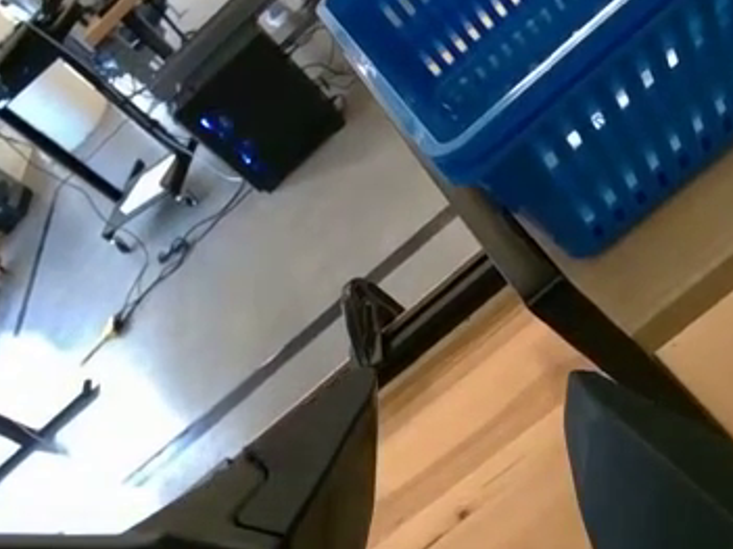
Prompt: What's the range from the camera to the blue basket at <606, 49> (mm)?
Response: roughly 139 mm

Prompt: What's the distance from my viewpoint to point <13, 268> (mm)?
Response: roughly 4826 mm

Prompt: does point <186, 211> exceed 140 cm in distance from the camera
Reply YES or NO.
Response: YES

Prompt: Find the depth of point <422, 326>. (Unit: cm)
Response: roughly 42 cm

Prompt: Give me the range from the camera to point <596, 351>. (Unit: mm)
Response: roughly 162 mm

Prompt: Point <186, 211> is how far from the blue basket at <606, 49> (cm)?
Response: roughly 345 cm

